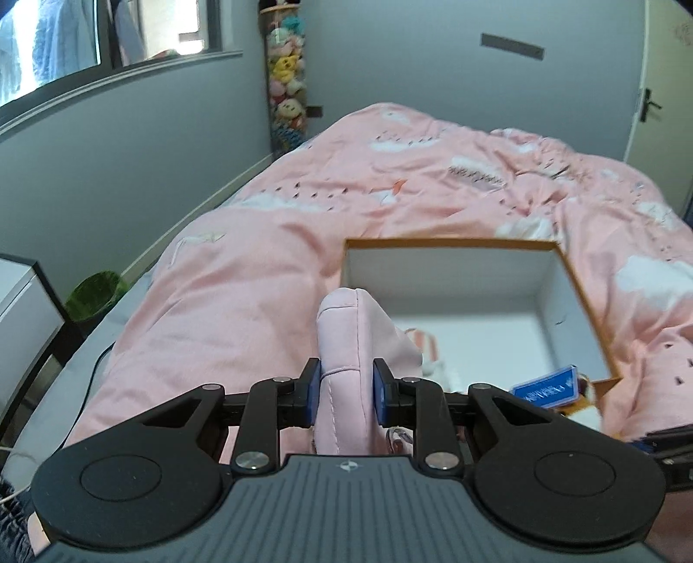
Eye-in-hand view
(1) Let me know how far beyond the soft pale-pink fabric pouch @ (347, 347) the spot at pixel (540, 298) sits along the viewing direction. Answer in m. Round it. Number only.
Solution: 0.3
(2) Hey, which is nearer the camera, the spot at pixel (251, 223) or the spot at pixel (347, 164)?
Solution: spot at pixel (251, 223)
(3) distance the spot at pixel (418, 54) and the soft pale-pink fabric pouch @ (347, 347)
Answer in m. Round it. Number only.
Solution: 2.2
(4) The spot at pixel (418, 54) is how far from the camera (m)? Round it. Number only.
Solution: 1.7
